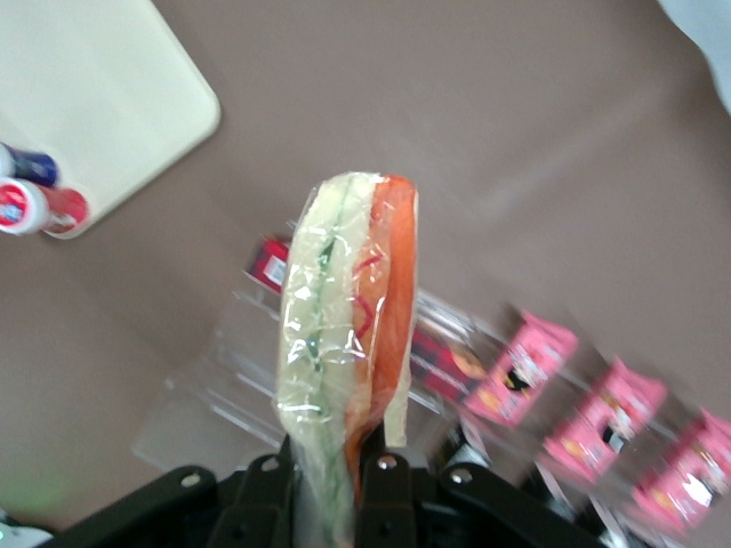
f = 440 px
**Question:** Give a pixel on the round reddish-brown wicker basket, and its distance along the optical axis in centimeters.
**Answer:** I can't see the round reddish-brown wicker basket here.

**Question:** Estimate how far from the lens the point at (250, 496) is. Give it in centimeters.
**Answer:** 9.5 cm

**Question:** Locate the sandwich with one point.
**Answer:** (348, 307)

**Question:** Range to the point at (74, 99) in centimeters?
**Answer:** 51.5 cm

